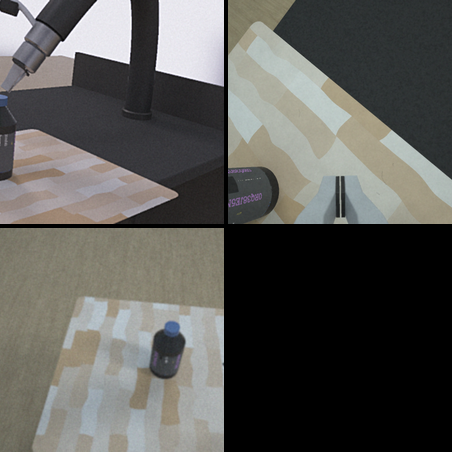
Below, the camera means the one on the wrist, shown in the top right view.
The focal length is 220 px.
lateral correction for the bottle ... Left
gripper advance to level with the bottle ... 2.6 inches
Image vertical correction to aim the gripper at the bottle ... Down
